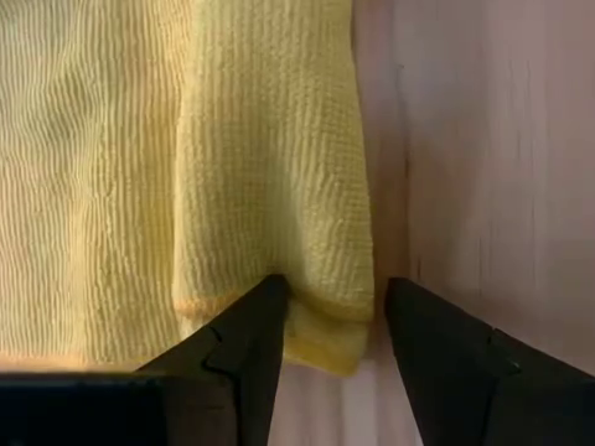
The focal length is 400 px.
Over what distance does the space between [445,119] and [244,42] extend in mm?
51

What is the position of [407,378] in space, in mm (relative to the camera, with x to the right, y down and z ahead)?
(25, 36, 91)

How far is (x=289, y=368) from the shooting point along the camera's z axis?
4.36 inches

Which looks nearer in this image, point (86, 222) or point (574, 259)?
point (574, 259)

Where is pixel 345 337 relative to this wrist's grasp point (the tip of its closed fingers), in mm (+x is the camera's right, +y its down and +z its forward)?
(-1, 9, -9)

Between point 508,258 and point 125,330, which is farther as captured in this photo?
point 125,330

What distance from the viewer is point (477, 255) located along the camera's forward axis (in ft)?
0.314

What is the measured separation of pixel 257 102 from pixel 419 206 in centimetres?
4.7

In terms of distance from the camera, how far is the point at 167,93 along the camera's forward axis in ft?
0.372

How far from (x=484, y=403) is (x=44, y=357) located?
0.419 ft

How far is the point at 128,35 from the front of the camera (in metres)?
0.113

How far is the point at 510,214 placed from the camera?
0.306 ft

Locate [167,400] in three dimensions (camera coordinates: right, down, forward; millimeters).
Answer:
(-11, 15, 34)

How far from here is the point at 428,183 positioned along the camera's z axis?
9.7 centimetres

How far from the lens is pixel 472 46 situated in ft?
0.304

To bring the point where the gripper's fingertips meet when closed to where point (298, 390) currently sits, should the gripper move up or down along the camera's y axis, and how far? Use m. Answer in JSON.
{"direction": "down", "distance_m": 0.026}

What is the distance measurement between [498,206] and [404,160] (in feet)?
0.081

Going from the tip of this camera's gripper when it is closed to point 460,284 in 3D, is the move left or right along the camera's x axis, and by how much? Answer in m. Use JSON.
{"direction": "right", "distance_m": 0.027}

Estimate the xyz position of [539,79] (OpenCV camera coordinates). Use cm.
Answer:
(5.5, -3.3, 9.0)

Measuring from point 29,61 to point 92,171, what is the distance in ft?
0.132

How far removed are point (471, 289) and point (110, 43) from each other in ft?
0.382

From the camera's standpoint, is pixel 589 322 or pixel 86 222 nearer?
pixel 589 322

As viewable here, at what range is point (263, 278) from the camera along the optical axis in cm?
10.4

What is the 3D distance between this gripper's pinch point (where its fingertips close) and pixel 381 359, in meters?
0.019

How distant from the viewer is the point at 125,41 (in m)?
0.113
